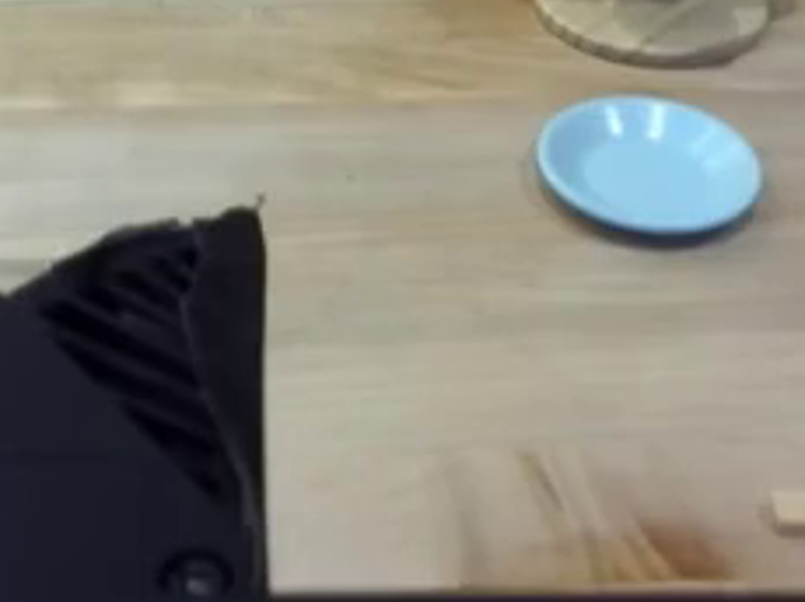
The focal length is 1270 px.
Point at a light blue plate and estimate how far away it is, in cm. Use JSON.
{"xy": [645, 166], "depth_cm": 47.6}
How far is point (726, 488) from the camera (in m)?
0.36
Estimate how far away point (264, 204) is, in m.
0.47
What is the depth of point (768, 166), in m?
0.48
